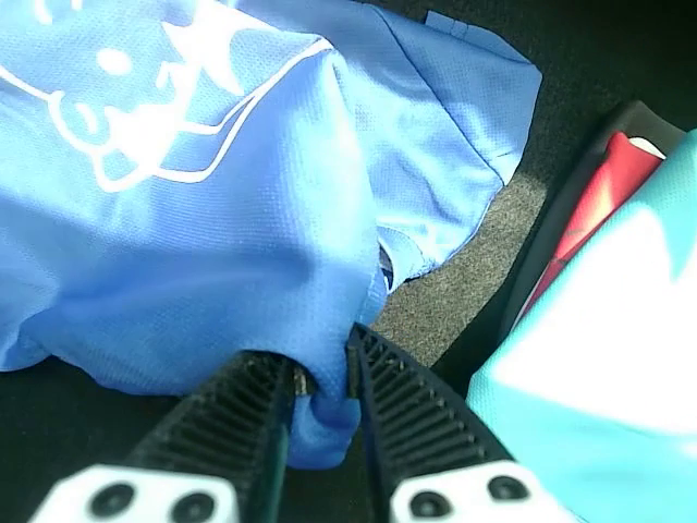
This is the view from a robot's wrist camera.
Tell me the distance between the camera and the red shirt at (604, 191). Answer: 19.6cm
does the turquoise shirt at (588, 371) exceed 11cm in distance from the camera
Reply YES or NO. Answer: YES
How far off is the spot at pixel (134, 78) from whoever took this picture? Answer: 18.5cm
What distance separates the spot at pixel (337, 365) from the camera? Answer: 13.1cm
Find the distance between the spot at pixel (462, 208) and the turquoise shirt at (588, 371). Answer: 8.2cm
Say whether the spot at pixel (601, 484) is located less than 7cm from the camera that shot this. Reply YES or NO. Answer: NO
